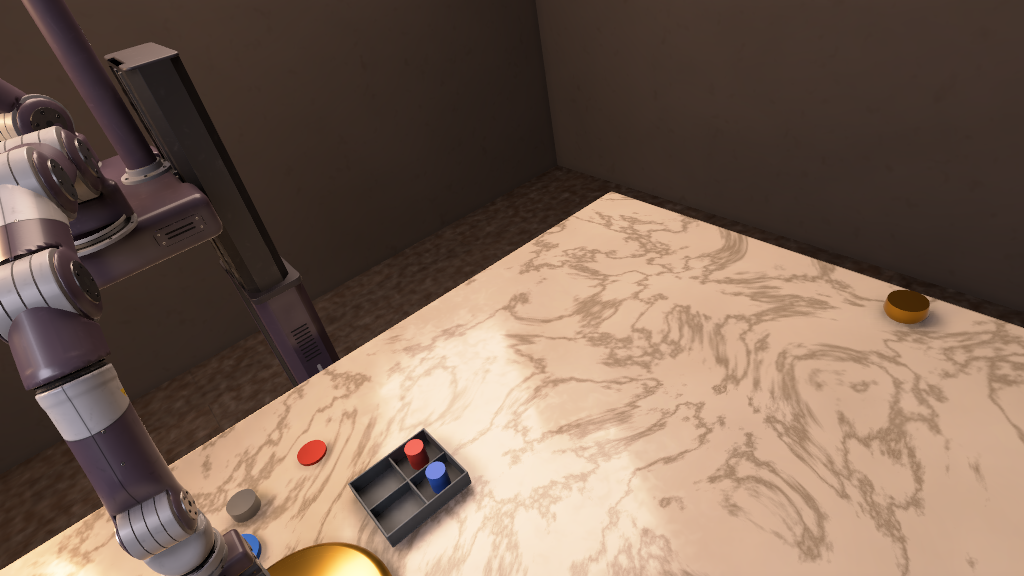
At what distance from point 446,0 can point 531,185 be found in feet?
3.619

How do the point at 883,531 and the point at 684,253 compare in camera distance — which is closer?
the point at 883,531

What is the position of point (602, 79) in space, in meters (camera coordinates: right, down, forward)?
(0.460, -1.060, 2.862)

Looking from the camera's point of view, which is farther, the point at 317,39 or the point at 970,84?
the point at 317,39

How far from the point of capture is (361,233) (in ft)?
9.149

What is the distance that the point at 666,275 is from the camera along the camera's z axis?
4.067 ft

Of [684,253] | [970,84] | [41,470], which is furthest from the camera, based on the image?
[41,470]

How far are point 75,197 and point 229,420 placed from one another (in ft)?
5.602

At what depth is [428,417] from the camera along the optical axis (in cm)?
102.9

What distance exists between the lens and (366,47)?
8.089 feet

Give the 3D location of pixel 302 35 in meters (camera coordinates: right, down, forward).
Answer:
(-0.849, -1.024, 2.282)

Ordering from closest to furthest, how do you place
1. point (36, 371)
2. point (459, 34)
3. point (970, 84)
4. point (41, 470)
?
point (36, 371) → point (970, 84) → point (41, 470) → point (459, 34)

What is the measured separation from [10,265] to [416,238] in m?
2.446

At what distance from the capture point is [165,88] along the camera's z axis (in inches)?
36.37

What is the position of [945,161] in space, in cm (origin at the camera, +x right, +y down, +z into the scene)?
(145.3, -42.4, 188.6)

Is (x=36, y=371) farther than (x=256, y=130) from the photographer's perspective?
No

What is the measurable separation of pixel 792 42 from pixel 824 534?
6.261 ft

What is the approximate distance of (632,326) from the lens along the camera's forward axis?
112.8 cm

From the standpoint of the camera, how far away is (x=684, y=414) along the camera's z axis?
0.937m

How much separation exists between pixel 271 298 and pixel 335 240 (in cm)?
161.1

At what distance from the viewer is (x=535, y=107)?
10.527 ft

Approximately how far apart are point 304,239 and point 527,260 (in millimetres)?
1592

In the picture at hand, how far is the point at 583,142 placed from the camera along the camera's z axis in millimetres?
3209
